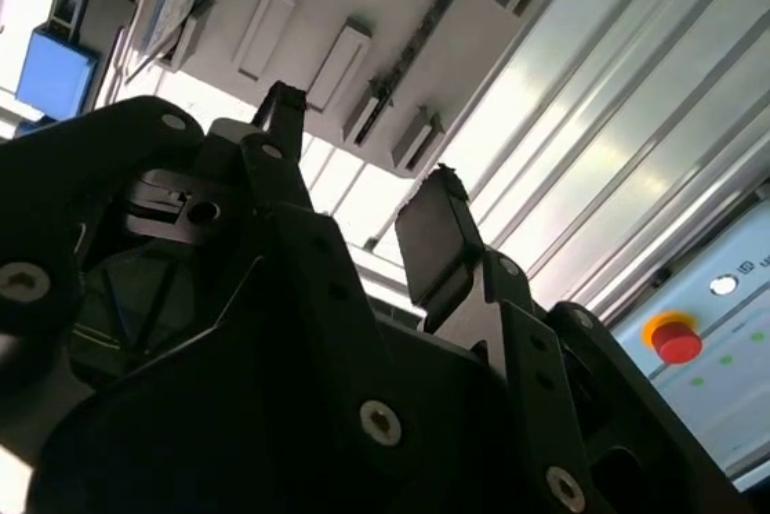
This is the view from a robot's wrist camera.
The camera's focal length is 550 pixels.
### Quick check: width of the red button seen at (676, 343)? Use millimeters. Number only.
29

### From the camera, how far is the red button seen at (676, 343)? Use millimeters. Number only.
375

